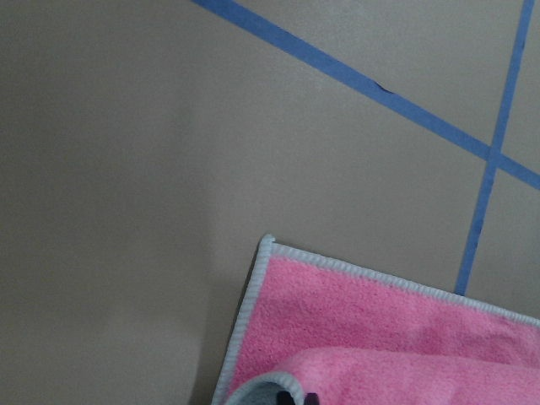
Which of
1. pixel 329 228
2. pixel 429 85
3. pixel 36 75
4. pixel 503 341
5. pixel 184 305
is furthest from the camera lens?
pixel 503 341

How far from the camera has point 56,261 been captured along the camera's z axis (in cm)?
16.2

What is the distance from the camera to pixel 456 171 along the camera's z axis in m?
0.248

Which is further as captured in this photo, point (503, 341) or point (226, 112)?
point (503, 341)

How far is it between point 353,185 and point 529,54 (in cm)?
17.4

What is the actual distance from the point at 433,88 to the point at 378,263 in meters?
0.112

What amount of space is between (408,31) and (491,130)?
8.8 centimetres

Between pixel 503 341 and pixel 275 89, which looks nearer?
pixel 275 89

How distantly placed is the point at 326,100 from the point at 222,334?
0.432ft

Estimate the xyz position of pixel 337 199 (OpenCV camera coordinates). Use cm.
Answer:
(3.7, -0.3, 21.4)

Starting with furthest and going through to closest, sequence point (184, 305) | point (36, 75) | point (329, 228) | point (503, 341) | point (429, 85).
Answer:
point (503, 341) → point (429, 85) → point (329, 228) → point (184, 305) → point (36, 75)

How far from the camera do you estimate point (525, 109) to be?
0.893ft

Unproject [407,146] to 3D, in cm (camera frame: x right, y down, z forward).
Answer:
(8.2, -3.4, 23.2)

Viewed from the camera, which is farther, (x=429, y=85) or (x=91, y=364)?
(x=429, y=85)

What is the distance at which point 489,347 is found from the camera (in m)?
0.261

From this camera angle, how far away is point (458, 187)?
0.249 meters

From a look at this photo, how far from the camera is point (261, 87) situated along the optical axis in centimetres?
19.5

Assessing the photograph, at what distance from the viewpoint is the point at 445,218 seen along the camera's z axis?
0.804 ft

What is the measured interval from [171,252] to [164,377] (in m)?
0.058

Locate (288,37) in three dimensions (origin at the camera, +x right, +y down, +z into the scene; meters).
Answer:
(0.009, -0.085, 0.200)

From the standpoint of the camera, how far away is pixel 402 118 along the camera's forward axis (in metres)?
0.230

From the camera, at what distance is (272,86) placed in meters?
0.198

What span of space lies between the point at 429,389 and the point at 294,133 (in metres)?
0.151
